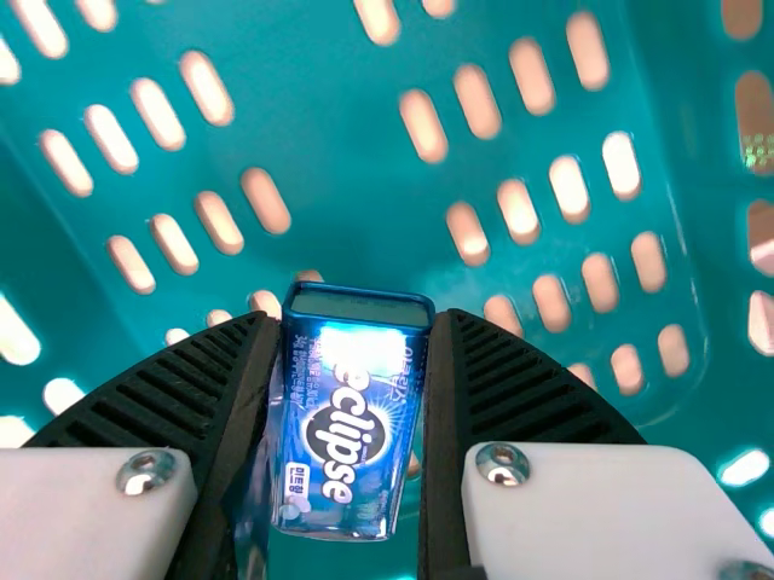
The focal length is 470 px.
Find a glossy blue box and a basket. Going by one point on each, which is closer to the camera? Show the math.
Glossy blue box: pixel (353, 343), depth ~ 11.7 cm
Basket: pixel (549, 166), depth ~ 15.2 cm
Comparison: 11.7 < 15.2
Answer: glossy blue box
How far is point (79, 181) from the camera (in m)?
0.151
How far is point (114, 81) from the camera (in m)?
0.141
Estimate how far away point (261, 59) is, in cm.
14.0
